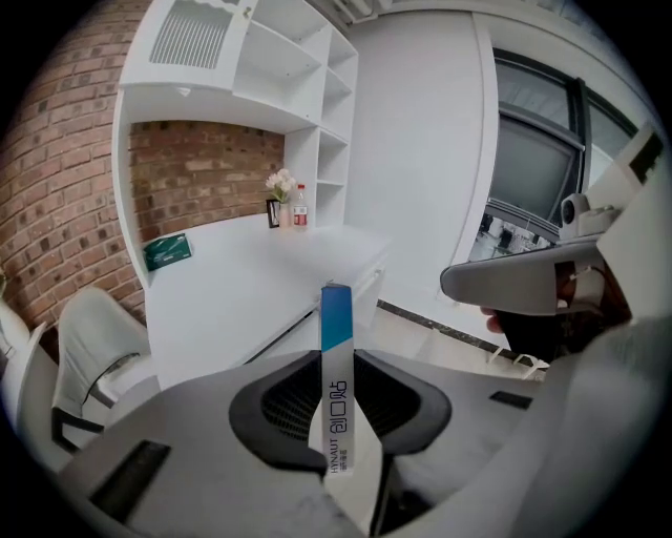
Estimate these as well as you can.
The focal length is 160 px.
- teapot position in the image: Teapot not found
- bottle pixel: (302,211)
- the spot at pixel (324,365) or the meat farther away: No meat in view
